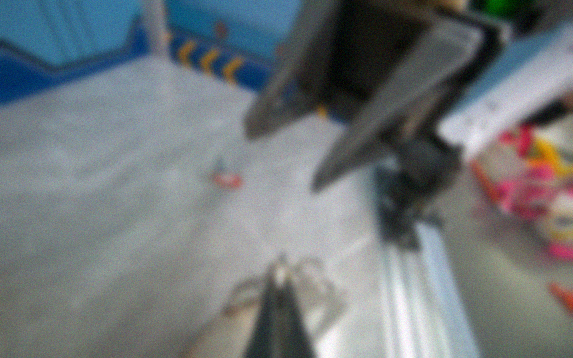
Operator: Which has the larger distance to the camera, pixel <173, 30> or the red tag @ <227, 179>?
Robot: pixel <173, 30>
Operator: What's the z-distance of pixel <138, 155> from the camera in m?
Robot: 0.357 meters
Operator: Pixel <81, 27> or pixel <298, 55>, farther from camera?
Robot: pixel <81, 27>
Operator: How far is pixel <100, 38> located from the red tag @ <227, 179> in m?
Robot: 0.523 meters
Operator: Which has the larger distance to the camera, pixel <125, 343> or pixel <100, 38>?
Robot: pixel <100, 38>
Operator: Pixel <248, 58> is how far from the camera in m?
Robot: 0.636 meters
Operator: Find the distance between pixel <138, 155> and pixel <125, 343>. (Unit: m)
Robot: 0.265 meters
